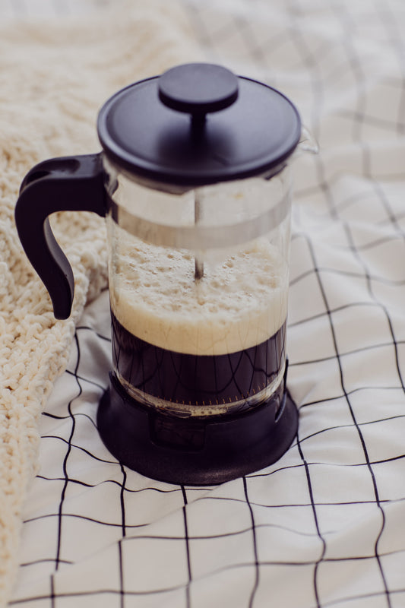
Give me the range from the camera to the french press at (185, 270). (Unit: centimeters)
54.0 cm
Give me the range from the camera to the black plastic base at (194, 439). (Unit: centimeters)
56.4 cm
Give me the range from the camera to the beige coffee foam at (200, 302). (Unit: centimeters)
52.7 cm
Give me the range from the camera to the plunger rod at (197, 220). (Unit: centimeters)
50.8 cm
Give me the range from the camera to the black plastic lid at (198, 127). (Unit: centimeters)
49.0 cm
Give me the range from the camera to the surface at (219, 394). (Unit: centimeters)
54.9 cm
